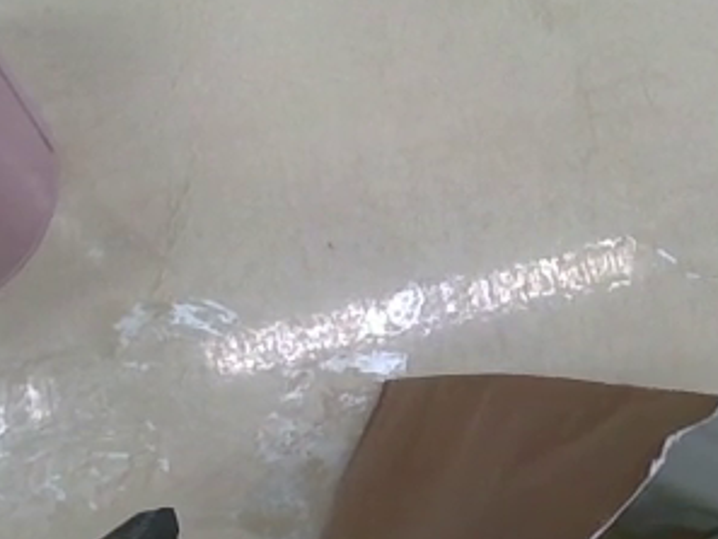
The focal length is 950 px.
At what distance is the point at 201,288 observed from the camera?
0.367m

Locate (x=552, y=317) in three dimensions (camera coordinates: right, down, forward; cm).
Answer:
(7.9, 2.0, 38.2)

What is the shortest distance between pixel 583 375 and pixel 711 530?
3.24 inches

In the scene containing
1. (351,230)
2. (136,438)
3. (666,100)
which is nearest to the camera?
(136,438)

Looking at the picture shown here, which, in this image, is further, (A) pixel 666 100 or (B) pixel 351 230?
(A) pixel 666 100

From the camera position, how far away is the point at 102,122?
37.3cm

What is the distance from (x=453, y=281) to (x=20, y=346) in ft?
0.553

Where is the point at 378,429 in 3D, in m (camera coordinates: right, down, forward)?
(0.007, 0.061, 0.353)

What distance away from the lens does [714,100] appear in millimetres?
406

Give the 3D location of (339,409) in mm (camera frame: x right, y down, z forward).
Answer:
(-7, 55, 366)

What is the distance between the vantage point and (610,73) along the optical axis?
0.402 m

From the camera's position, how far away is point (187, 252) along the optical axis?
0.368 m

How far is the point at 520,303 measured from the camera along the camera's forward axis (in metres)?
0.381

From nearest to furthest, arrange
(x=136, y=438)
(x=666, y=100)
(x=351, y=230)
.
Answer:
(x=136, y=438) < (x=351, y=230) < (x=666, y=100)

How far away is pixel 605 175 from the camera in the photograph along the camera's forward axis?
1.294 ft

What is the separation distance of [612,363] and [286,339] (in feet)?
0.438

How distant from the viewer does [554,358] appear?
37.9 cm

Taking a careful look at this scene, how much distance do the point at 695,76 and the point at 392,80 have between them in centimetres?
13.0

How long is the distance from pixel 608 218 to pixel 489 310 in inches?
2.52

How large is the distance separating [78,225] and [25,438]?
0.272 feet

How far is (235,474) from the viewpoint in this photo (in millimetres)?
357

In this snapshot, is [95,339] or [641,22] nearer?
[95,339]
